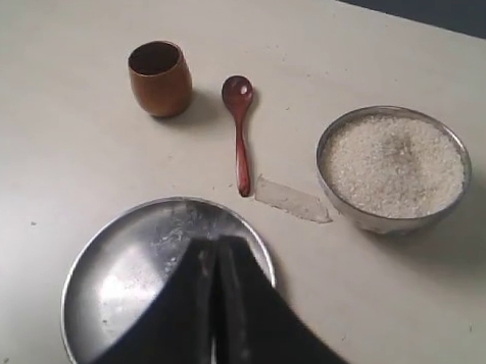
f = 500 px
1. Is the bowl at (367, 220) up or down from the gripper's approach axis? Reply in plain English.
Move down.
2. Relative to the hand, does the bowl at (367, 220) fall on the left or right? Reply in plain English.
Hmm, right.
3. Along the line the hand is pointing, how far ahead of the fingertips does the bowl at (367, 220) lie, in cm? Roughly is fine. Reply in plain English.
About 29 cm, forward only.
